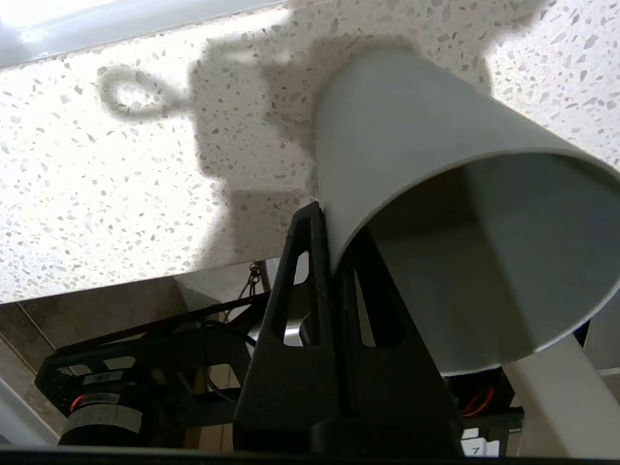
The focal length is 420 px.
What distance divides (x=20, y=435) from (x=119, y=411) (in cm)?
55.4

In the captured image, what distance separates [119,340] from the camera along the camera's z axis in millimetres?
404

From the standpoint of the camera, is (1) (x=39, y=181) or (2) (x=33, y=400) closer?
(1) (x=39, y=181)

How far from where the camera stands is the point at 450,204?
0.174m

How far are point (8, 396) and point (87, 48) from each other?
740mm

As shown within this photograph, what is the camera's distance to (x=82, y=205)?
0.726ft

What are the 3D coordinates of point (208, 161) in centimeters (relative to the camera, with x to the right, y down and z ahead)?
(-5.2, -3.6, 21.3)

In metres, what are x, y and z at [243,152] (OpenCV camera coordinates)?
(-0.034, -0.040, 0.211)

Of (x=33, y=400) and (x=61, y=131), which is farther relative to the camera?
(x=33, y=400)

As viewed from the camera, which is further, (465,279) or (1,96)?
(1,96)

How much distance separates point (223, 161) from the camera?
21.3 centimetres

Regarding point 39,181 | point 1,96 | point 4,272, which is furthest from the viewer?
point 4,272

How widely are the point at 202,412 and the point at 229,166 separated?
346 mm

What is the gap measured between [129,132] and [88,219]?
60 millimetres

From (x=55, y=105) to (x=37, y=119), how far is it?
0.041ft

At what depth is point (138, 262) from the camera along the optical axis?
9.73 inches

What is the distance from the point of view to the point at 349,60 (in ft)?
0.621

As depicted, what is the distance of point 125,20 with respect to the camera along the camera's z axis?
18.5 centimetres

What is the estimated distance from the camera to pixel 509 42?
0.191 meters

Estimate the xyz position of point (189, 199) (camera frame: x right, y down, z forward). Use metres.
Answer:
(-0.065, -0.017, 0.225)

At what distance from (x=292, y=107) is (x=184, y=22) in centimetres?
5.9

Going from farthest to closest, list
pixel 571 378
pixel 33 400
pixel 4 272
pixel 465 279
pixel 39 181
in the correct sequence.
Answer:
1. pixel 33 400
2. pixel 571 378
3. pixel 4 272
4. pixel 39 181
5. pixel 465 279

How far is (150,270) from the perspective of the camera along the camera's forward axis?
0.823ft
